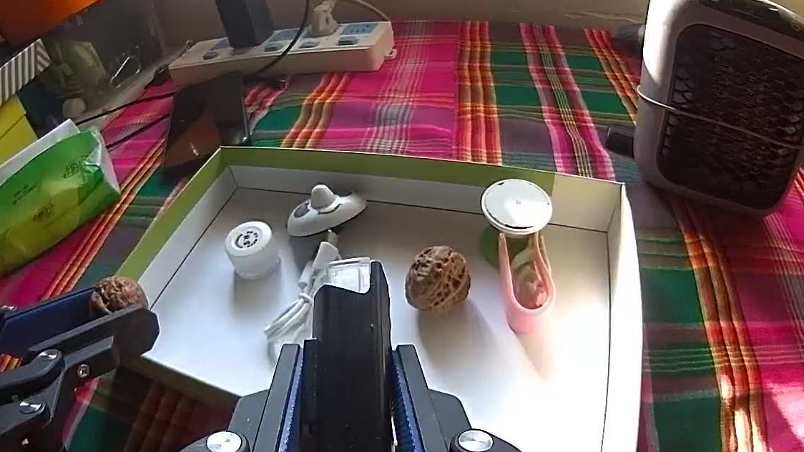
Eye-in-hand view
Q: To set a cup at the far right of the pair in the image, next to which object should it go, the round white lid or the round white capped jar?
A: The round white lid.
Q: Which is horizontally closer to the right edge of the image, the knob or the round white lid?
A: The round white lid.
